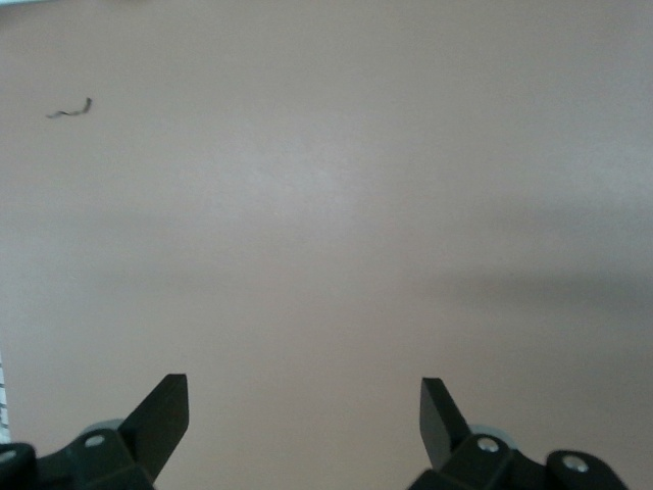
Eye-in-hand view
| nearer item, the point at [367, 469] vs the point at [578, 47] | The point at [578, 47] |
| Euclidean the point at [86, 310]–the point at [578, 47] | 79 cm |
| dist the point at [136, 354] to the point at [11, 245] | 28 cm |
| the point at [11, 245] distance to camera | 66 cm |
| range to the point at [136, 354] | 64 cm |
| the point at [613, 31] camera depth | 44 cm |
